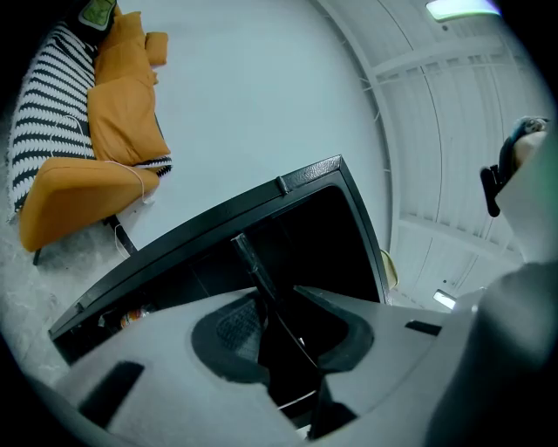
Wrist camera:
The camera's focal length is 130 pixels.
Prompt: Camera-to-spot at (368, 114) range?
Response: 1.076 metres

Prompt: Camera-to-spot at (295, 102) range?
Response: 0.761 metres

Prompt: Camera-to-spot at (384, 157) range?
Response: 1.309 metres

